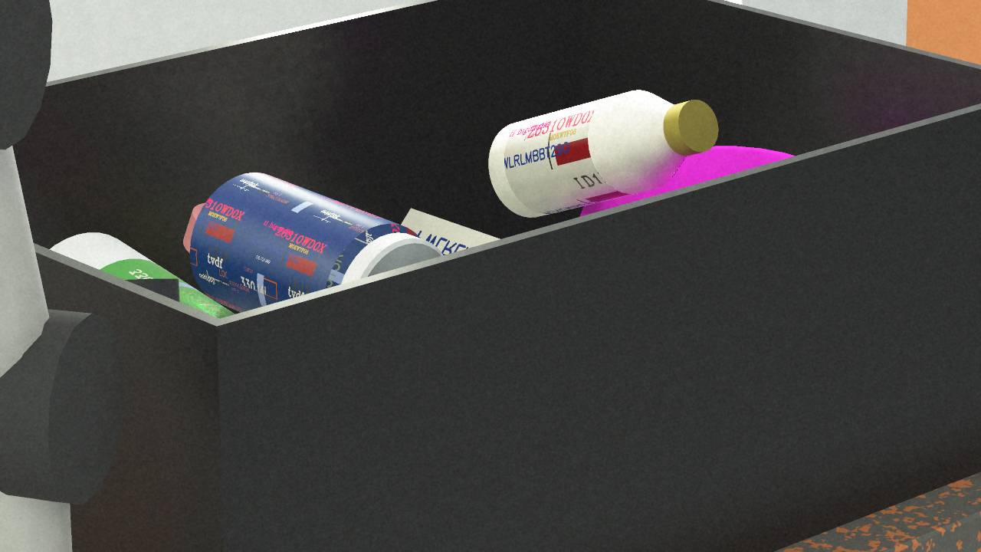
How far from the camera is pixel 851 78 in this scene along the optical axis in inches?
80.43

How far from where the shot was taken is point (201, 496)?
159.5 cm

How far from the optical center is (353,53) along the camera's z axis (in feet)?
6.861

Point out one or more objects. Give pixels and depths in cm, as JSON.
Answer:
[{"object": "bottle", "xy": [596, 152], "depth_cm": 193.8}]

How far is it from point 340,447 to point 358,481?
23 millimetres

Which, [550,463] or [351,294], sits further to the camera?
[550,463]

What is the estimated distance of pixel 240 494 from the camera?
1.588 m

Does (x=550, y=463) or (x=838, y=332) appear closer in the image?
(x=550, y=463)

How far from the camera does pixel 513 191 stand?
2.003 metres

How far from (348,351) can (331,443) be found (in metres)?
0.045

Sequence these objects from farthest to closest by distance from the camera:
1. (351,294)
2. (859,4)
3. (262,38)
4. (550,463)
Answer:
(859,4)
(262,38)
(550,463)
(351,294)

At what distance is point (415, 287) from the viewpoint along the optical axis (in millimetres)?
1631

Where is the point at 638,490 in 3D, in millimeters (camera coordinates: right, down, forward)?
(77, 112, 1772)

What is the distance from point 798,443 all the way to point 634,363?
0.480 ft

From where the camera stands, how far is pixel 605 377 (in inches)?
68.31

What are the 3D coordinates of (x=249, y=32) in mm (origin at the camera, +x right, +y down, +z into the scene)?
(-407, -411, 5742)

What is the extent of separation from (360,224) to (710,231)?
0.195 m

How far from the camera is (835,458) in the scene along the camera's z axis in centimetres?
187.3
